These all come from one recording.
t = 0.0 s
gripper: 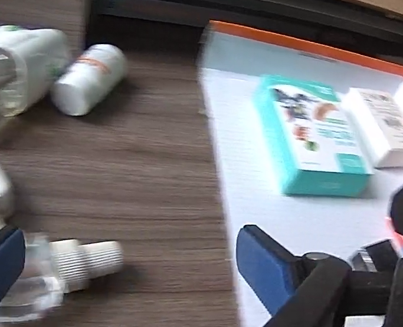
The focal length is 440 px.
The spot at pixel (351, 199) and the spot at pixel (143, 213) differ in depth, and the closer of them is the spot at pixel (143, 213).
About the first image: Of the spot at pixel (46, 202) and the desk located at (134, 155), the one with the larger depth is the desk located at (134, 155).
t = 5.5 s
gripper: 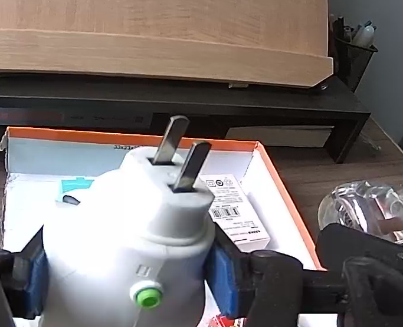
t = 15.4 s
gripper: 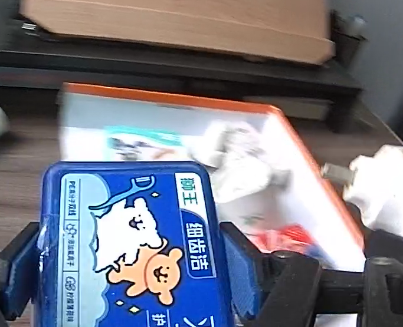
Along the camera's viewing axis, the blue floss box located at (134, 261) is 12 centimeters out.
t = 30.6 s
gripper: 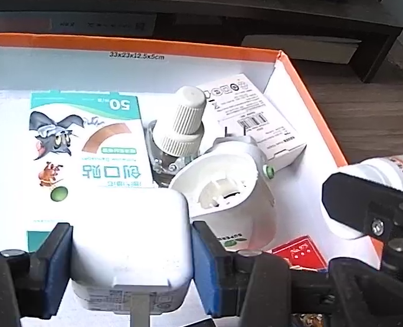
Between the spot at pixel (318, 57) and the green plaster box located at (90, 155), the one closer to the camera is the green plaster box located at (90, 155).
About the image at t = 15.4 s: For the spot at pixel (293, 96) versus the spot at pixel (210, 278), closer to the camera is the spot at pixel (210, 278).
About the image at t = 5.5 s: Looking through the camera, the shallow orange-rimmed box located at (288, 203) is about 36 centimeters away.
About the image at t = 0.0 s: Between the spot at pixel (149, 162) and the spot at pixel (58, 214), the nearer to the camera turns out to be the spot at pixel (58, 214).
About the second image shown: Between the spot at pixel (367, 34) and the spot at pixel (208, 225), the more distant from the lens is the spot at pixel (367, 34).
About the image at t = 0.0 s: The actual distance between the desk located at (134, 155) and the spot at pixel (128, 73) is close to 9 centimeters.
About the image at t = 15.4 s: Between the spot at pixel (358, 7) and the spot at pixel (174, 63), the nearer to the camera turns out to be the spot at pixel (174, 63).
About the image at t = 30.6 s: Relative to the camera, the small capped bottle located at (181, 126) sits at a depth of 23 centimeters.
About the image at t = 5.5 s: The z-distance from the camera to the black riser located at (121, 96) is 36 centimeters.
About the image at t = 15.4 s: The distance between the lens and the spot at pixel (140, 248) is 13 centimeters.
